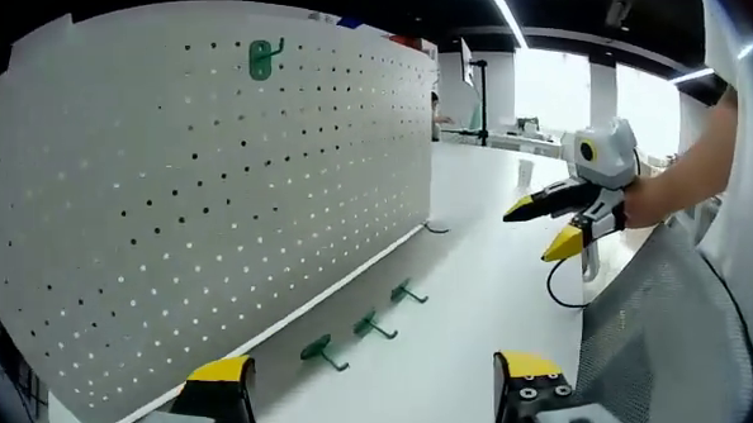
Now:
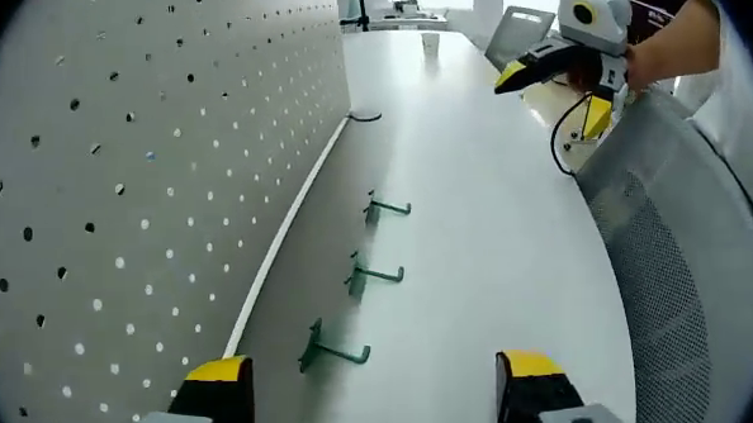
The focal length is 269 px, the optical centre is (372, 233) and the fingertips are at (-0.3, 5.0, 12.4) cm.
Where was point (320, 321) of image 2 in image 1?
[329, 336]
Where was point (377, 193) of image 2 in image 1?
[410, 283]
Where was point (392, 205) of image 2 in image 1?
[414, 294]
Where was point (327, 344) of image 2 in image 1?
[326, 353]
